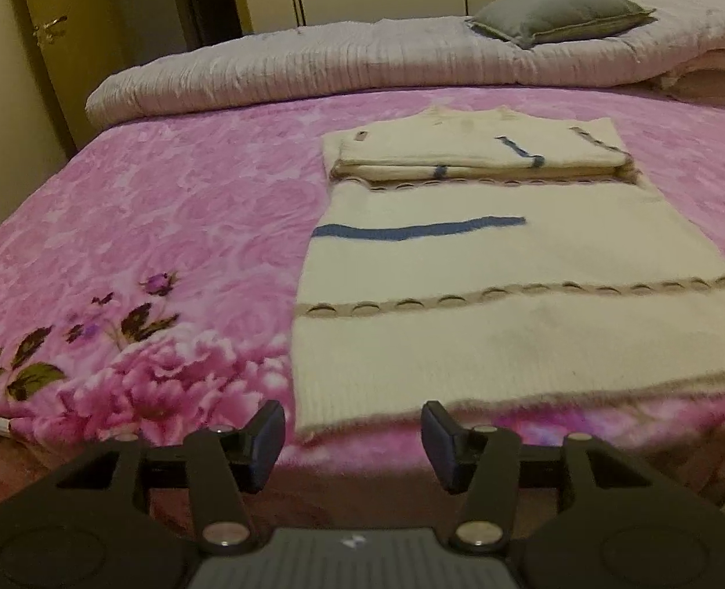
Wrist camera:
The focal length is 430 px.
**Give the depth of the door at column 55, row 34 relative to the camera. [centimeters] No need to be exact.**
135 cm

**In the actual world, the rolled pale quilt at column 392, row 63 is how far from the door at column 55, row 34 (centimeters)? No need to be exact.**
171 cm

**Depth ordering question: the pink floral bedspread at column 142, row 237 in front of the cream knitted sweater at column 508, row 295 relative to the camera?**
Nope

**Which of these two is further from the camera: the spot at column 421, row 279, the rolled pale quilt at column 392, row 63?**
The rolled pale quilt at column 392, row 63

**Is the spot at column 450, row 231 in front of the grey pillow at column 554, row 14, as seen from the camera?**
Yep

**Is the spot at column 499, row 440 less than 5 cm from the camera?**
Nope

